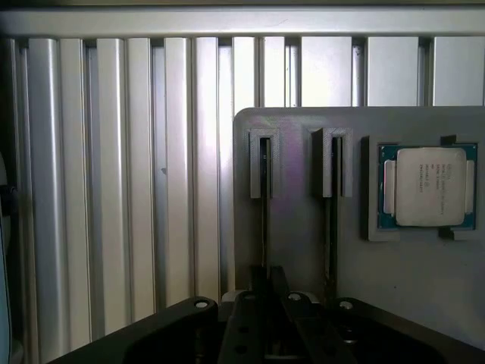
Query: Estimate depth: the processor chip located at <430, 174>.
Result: ~0.156 m
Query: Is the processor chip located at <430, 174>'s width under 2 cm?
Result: no
